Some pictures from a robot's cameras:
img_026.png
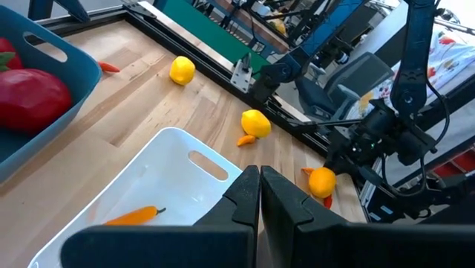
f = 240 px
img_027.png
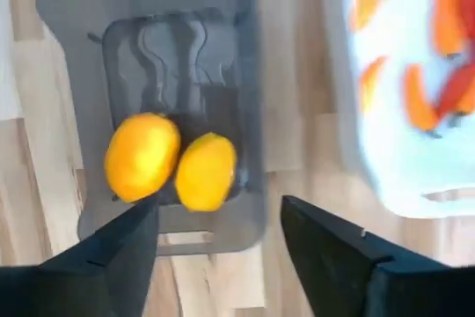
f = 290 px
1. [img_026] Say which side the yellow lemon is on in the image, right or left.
right
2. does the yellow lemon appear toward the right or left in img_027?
left
